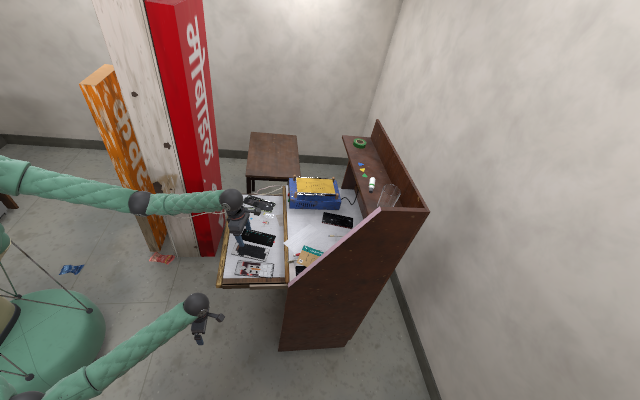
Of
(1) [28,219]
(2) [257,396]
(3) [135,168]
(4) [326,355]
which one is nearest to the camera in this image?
(2) [257,396]

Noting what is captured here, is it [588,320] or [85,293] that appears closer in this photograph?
[588,320]

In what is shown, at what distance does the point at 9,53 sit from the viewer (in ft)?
6.78

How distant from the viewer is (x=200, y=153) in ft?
4.76

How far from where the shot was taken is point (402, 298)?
76.42 inches

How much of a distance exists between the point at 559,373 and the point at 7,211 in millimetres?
3332

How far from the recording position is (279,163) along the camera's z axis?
1954 mm

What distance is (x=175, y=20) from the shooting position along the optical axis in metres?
1.02

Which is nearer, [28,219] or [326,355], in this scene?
[326,355]

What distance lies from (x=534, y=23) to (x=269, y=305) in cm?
196.4

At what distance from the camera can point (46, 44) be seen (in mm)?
2055

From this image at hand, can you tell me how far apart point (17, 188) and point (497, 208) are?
1.88 meters

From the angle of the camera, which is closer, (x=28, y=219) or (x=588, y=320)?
(x=588, y=320)

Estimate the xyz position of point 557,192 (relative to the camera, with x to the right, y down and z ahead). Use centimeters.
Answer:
(82.1, -2.6, 94.9)

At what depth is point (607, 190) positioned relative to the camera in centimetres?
81.0

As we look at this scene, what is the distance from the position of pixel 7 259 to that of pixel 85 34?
165.9 cm

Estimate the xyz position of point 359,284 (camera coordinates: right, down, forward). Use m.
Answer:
(0.170, 0.363, 1.178)

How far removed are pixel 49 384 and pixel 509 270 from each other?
82.55 inches

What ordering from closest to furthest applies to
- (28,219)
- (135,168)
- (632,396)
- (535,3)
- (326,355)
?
(632,396) < (535,3) < (135,168) < (326,355) < (28,219)

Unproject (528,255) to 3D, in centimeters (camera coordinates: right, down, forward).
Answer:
(79.3, 21.1, 104.4)

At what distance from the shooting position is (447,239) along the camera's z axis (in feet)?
4.95

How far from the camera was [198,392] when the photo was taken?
143.4cm

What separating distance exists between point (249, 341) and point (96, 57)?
95.47 inches
